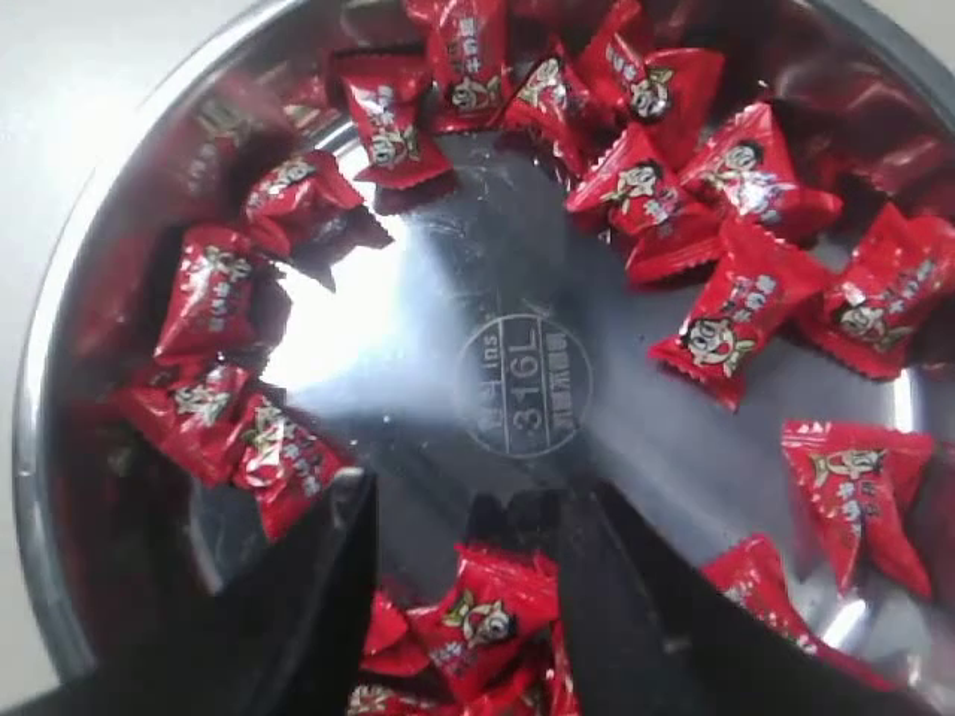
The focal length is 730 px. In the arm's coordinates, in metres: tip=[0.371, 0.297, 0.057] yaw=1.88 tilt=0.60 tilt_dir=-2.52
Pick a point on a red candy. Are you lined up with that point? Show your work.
Red candy: at (857, 473)
Where the gripper would land, going straight down: (521, 508)
Gap right in the image ≈ 0.075 m
Gap up in the image ≈ 0.010 m
Image right, in the arm's axes = (cos(yaw), sin(yaw)) = (cos(1.88), sin(1.88)) = (-0.304, 0.953)
Image up, in the arm's axes = (-sin(yaw), cos(yaw)) = (-0.953, -0.304)
Move = gap right · image right + gap up · image up = 0.075 · (-0.304, 0.953) + 0.010 · (-0.953, -0.304) = (-0.032, 0.068) m
Target = tip + move = (0.371, 0.297) + (-0.032, 0.068) = (0.339, 0.365) m
Distance to move = √((-0.032)² + 0.068²) = 0.075 m
Lined up (within 0.02 m)? 0.075 ≥ 0.02, so no
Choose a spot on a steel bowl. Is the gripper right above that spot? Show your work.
Steel bowl: at (393, 328)
Where the gripper would land, going straight down: (521, 508)
Gap right in the image ≈ -0.036 m
Gap up in the image ≈ 0.047 m
Image right, in the arm's axes = (cos(yaw), sin(yaw)) = (cos(1.88), sin(1.88)) = (-0.304, 0.953)
Image up, in the arm's axes = (-sin(yaw), cos(yaw)) = (-0.953, -0.304)
Move = gap right · image right + gap up · image up = -0.036 · (-0.304, 0.953) + 0.047 · (-0.953, -0.304) = (-0.034, -0.049) m
Target = tip + move = (0.371, 0.297) + (-0.034, -0.049) = (0.337, 0.248) m
Distance to move = √((-0.034)² + (-0.049)²) = 0.060 m
Lined up (within 0.02 m)? 0.060 ≥ 0.02, so no
